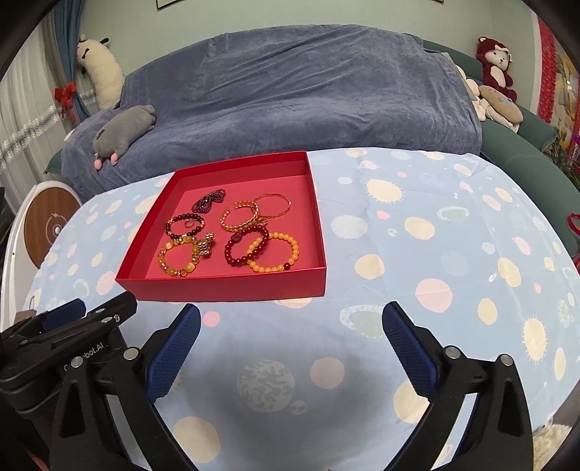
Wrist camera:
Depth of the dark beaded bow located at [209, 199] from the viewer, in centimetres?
34.7 cm
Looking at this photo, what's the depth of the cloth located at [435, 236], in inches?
10.3 in
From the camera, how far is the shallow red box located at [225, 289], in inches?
8.2 in
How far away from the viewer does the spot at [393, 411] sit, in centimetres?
13.8 cm
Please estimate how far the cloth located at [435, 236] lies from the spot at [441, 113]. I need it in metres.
0.969 m
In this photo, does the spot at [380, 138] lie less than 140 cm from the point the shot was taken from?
yes
